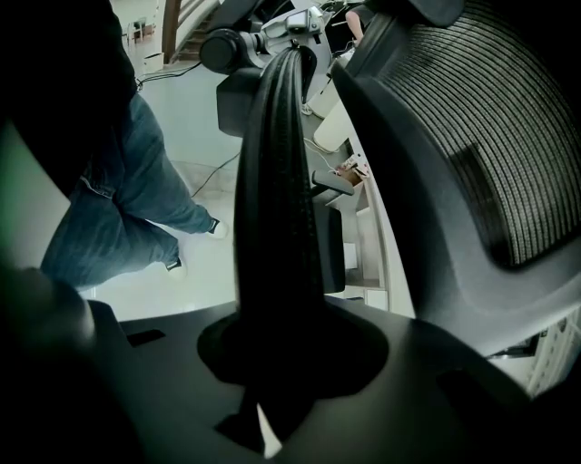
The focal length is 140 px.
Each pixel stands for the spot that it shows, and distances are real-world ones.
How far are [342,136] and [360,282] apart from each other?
1.23 meters

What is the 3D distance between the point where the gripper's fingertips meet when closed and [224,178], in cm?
98.3

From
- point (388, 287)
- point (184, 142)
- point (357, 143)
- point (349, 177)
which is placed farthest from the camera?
point (357, 143)

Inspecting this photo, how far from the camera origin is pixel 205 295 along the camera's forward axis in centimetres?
79.4

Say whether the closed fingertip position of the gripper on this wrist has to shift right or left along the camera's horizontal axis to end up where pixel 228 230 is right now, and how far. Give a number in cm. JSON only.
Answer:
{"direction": "left", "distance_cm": 47.7}

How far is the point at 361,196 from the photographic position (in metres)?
0.91

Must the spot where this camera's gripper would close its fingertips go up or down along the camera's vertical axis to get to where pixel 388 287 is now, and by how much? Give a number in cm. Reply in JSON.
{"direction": "down", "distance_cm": 22.3}

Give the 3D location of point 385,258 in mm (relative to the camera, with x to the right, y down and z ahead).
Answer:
(444, 142, 577)

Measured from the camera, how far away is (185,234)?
83.2cm

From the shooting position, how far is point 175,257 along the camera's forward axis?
71.8 cm

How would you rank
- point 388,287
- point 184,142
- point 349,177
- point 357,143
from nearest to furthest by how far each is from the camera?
point 388,287
point 184,142
point 349,177
point 357,143

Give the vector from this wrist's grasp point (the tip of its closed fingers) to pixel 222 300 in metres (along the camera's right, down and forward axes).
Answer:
(-0.482, 0.446, 0.725)

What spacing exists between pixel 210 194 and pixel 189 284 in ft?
2.25

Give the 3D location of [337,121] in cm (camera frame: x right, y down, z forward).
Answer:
(37.7, -91.4, 95.6)

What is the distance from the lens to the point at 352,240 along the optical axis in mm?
1044

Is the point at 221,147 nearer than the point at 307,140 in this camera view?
Yes

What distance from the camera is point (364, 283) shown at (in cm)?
79.6

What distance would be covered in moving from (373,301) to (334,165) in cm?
116.2

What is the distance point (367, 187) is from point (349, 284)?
615 mm

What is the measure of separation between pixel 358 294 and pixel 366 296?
6.0 cm

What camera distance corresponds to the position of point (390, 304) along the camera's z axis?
1.663 ft

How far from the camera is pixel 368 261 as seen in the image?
0.97 m

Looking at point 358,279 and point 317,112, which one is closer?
point 358,279

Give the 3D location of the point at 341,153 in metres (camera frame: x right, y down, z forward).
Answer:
(0.521, -0.806, 1.303)

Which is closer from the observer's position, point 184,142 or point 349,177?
point 184,142

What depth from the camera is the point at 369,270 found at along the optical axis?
37.38 inches

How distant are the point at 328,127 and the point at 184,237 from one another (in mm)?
1473
